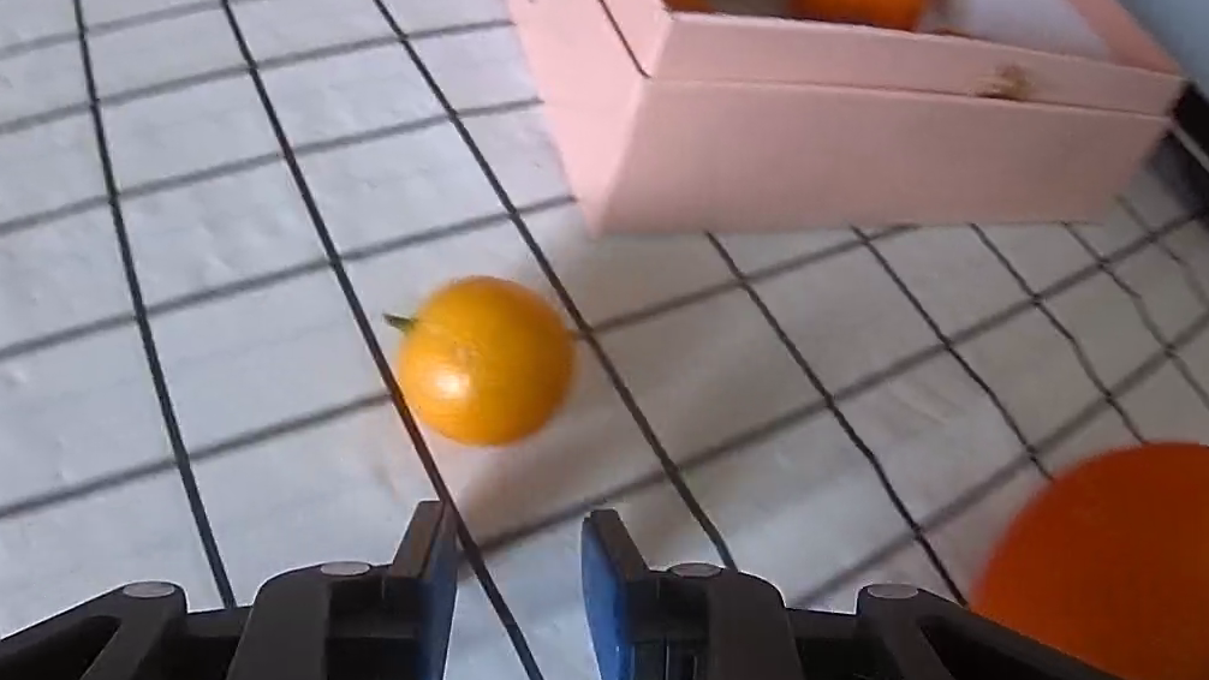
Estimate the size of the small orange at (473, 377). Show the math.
Actual size ≈ 3.4 cm
Opposite edges: (430, 429), (541, 296)
Size in pixels = √((541 − 430)² + (429 − 296)²) = 173 px
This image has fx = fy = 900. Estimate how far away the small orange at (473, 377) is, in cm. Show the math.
Depth = focal length × actual size / size in pixels = 900 × 3.4 / 173 = 17.7 cm
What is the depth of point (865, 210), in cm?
23.9
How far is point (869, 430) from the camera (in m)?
0.203
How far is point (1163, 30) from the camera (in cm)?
28.4
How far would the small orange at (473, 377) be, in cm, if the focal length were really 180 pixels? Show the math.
Depth = focal length × actual size / size in pixels = 180 × 3.4 / 173 = 3.5 cm
